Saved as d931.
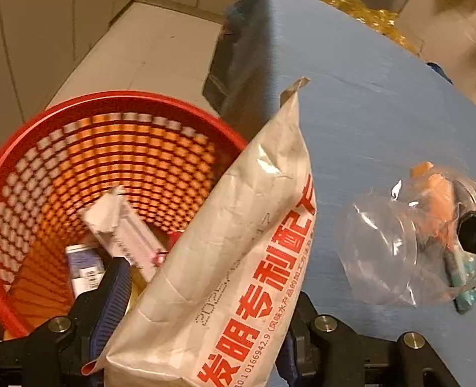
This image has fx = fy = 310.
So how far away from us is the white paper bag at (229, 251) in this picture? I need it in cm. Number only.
8
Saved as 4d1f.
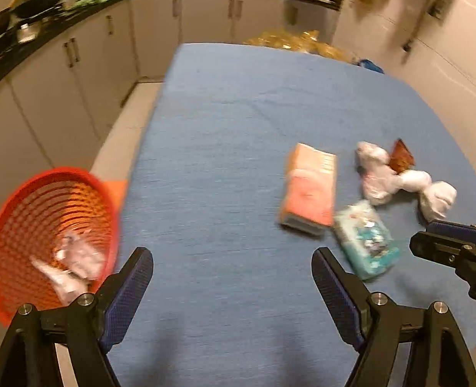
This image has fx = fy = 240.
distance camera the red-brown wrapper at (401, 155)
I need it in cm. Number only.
28
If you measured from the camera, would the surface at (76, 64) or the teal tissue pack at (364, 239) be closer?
teal tissue pack at (364, 239)
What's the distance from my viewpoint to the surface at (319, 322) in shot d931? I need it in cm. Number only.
8
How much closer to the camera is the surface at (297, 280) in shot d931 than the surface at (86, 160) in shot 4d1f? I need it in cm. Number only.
98
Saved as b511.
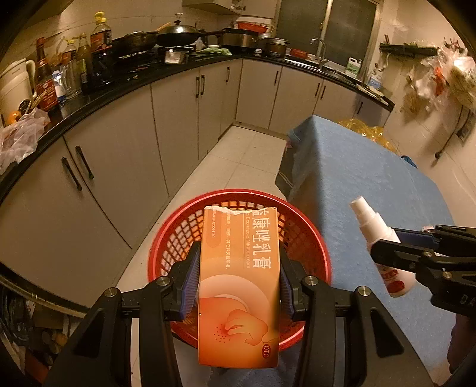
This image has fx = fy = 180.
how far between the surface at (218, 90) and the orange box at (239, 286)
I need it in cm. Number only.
136
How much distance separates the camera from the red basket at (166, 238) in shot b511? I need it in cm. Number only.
20
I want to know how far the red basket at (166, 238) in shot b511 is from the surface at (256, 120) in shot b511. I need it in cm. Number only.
177
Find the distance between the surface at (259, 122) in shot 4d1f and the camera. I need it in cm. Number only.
33
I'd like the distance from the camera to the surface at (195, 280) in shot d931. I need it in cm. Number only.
7
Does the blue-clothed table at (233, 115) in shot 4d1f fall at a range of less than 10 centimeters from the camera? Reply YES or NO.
NO
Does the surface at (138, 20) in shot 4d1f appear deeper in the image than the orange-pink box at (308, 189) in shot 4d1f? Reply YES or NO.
YES
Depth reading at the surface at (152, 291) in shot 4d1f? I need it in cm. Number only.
18
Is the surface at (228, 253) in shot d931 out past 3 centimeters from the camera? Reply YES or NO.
YES
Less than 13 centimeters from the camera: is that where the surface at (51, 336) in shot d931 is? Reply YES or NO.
YES
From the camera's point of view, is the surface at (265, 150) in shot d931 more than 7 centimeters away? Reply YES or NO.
YES
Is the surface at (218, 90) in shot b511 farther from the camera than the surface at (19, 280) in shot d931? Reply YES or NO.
YES
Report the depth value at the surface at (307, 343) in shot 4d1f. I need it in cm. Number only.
17
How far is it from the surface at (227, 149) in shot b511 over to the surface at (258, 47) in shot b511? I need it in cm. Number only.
124
